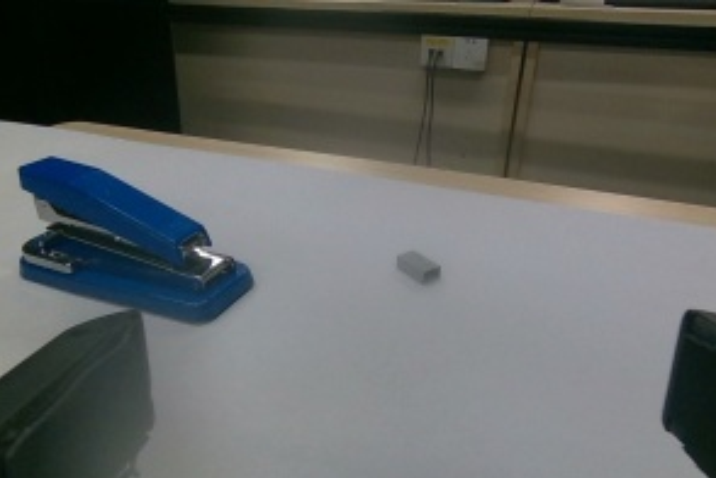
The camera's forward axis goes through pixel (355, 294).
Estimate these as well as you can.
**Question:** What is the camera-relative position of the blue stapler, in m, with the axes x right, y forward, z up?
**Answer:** (-0.122, 0.277, 0.022)

